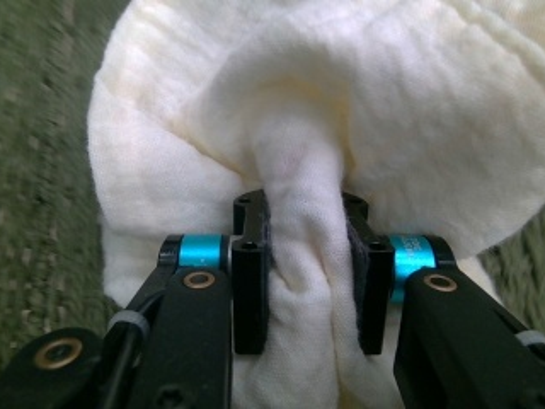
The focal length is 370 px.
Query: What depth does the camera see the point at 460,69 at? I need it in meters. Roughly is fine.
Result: 0.09 meters
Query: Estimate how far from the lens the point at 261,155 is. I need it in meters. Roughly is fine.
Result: 0.10 meters
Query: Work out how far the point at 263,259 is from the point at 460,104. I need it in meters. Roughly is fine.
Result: 0.06 meters
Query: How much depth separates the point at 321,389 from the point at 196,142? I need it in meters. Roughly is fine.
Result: 0.04 meters
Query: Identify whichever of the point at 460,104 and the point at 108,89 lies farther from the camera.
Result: The point at 108,89
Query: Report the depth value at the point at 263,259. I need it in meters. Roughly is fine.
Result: 0.08 meters
